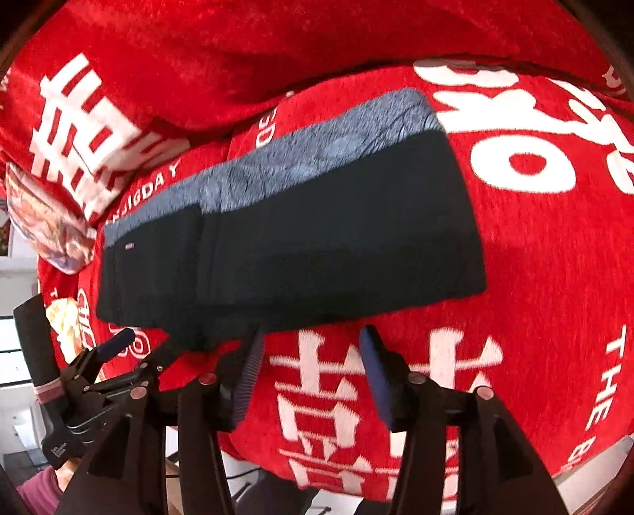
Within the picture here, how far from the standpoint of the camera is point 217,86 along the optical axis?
21.7cm

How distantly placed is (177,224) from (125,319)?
7.93 inches

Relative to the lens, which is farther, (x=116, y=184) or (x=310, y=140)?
(x=116, y=184)

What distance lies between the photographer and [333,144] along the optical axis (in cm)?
17.1

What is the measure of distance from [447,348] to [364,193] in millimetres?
130

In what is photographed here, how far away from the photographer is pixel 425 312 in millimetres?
163

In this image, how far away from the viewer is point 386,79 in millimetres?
192

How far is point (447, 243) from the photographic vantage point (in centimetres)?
14.4

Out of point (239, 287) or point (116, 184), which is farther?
point (116, 184)

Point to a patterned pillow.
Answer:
(43, 221)

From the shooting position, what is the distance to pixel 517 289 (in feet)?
0.440

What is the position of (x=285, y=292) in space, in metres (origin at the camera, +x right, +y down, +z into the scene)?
(-0.021, 0.021, 0.210)

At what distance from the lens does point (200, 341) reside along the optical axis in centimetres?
24.9

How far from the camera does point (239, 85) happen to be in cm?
22.0

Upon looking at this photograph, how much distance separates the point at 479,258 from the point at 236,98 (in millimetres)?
313

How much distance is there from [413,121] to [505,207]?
100mm

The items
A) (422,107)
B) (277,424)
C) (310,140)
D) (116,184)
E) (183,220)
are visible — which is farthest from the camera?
(116,184)

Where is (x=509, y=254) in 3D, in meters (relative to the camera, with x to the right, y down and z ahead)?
(0.153, -0.011, 0.140)
